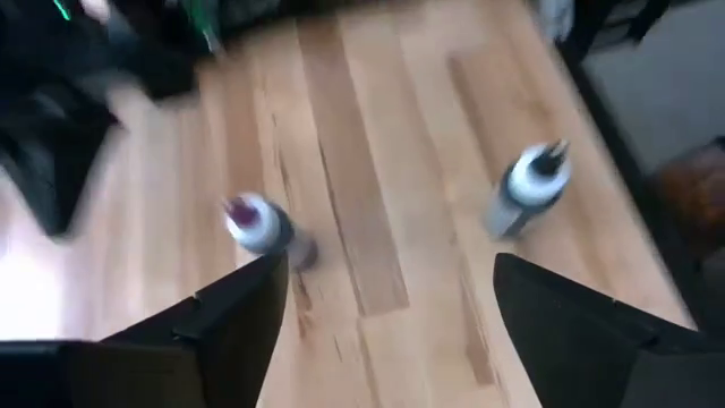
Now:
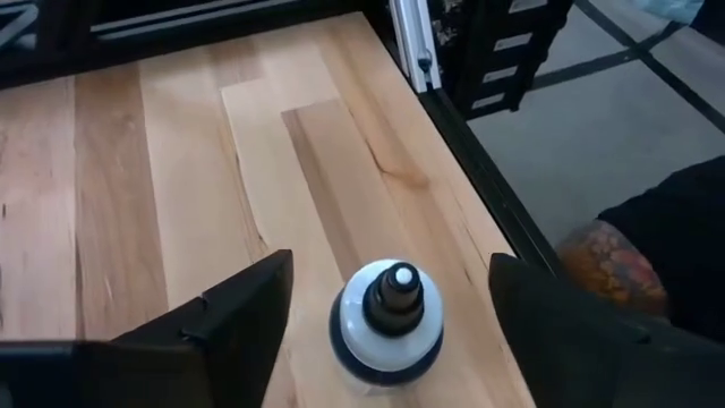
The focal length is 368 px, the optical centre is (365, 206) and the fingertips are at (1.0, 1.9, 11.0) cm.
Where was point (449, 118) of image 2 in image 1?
[566, 62]
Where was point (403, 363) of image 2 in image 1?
[539, 200]
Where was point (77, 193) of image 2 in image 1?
[312, 107]
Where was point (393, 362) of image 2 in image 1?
[535, 200]
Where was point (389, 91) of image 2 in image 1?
[522, 38]
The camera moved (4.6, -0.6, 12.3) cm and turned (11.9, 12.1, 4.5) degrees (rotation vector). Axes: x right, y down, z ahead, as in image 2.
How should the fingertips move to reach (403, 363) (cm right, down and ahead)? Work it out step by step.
Match in image 1: (539, 200)
Lens distortion: small
Corrected for the turn = (539, 200) rotated by (-11.9, -12.1, -4.5) degrees = (455, 265)
Shift in y = 265 − 363 = -98 px
Pixels from centre = 265 − 206 = 59 px
Depth = (focal length × move down − pixels from centre × move ahead) / shift = (368 × (-0.6) − 59 × 12.3) / (-98) = (-220.8 − 725.7) / (-98) = -946.5 / (-98) = 9.7 cm
Right of the camera = (x − centre x) × depth / focal length = (403 − 365) × 9.7 / 368 = 1.0 cm
Down from the camera = (y − centre y) × depth / focal length = (363 − 206) × 9.7 / 368 = 4.1 cm
Offset = (right, down, depth) − fingertips = (1.0, 4.1, 9.7) − (1.0, 1.9, 11.0) = (0.0, 2.2, -1.3) cm
Between the fingers? maybe
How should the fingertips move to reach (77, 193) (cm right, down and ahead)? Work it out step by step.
Match in image 1: (312, 107)
Lens distortion: small
Corrected for the turn = (312, 107) rotated by (-11.9, -12.1, -4.5) degrees = (227, 190)
Shift in x = 227 − 77 = 150 px
Pixels from centre = 227 − 365 = -138 px
Depth = (focal length × move right − pixels from centre × move ahead) / shift = (368 × 4.6 − (-138) × 12.3) / 150 = (1692.8 − (-1697.4)) / 150 = 3390.2 / 150 = 22.6 cm
Right of the camera ≈ -17.9 cm
Down from the camera ≈ -0.9 cm
Offset = (right, down, depth) − fingertips = (-17.9, -0.9, 22.6) − (1.0, 1.9, 11.0) = (-18.9, -2.8, 11.6) cm
Between the fingers? no
